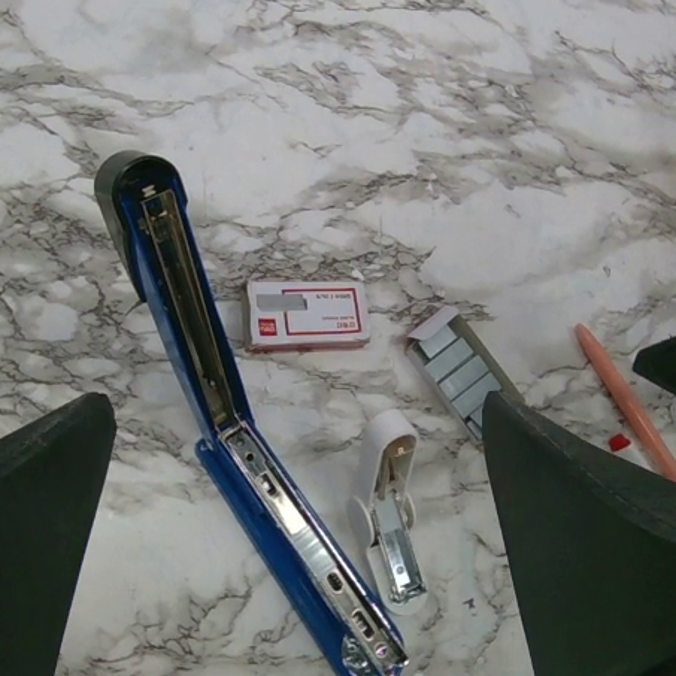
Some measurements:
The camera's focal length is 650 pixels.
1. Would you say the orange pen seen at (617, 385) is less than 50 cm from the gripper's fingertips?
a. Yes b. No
a
